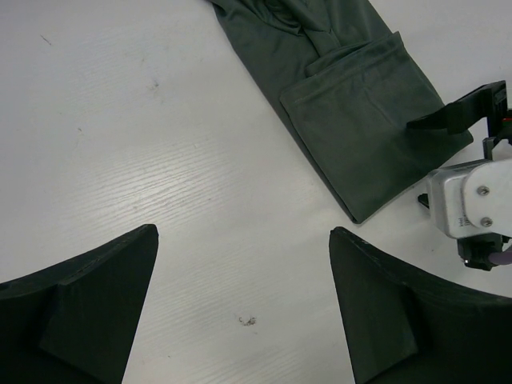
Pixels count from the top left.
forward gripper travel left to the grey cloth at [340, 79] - 0.255 m
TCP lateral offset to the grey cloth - 0.106 m right
